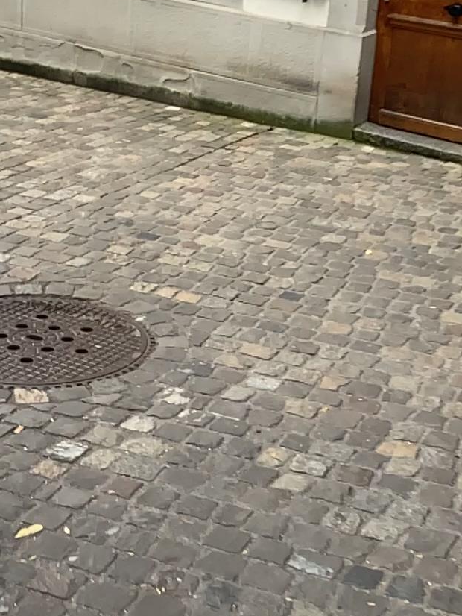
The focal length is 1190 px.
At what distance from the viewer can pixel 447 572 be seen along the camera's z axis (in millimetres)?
2606

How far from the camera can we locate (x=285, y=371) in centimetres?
360

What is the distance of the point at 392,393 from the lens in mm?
3486

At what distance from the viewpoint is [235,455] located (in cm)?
307

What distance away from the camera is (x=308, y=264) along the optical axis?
4505 millimetres

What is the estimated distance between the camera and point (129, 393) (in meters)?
3.39

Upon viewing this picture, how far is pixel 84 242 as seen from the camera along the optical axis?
15.0 feet

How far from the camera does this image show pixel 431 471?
9.97ft

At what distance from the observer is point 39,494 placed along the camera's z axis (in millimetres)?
2817
